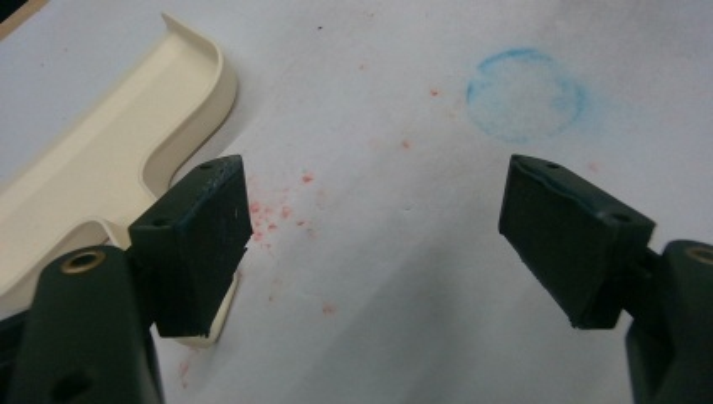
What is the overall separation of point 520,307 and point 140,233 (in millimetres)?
111

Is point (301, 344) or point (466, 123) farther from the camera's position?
point (466, 123)

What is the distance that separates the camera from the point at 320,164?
0.165m

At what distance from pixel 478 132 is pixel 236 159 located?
0.319 feet

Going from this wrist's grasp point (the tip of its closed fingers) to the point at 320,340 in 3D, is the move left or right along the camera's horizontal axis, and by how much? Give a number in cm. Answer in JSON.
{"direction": "left", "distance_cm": 1.8}

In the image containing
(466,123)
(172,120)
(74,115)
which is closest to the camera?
(466,123)

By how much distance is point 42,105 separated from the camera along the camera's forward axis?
0.249m

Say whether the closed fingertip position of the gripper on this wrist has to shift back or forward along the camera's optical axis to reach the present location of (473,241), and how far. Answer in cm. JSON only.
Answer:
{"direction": "forward", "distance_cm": 2.4}

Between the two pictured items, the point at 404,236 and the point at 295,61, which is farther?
the point at 295,61

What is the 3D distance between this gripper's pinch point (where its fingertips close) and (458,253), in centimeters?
4.6

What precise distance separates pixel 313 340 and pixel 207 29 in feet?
0.681

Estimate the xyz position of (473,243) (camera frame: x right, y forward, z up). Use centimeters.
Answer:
(4.2, 13.2, -1.5)

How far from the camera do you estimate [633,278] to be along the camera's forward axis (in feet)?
0.231

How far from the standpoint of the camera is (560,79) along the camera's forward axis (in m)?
0.150

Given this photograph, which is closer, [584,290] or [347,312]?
[584,290]

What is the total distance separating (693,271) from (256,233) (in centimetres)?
14.0

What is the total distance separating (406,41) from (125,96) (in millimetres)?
175

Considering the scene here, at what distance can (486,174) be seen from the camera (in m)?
0.142

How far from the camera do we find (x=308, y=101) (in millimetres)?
183

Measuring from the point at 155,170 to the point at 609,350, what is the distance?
191 mm

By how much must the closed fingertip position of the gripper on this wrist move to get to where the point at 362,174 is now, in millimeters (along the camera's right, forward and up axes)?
(-2, 49, 7)

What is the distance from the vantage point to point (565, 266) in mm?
81

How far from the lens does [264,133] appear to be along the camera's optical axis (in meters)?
0.181

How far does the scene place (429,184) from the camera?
14.6cm

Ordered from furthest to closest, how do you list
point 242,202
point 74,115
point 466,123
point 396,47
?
1. point 74,115
2. point 396,47
3. point 466,123
4. point 242,202

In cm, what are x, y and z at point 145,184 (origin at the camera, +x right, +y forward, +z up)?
(-9.3, 16.0, 0.8)

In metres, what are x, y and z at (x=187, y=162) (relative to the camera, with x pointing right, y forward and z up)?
(-0.087, 0.187, 0.021)
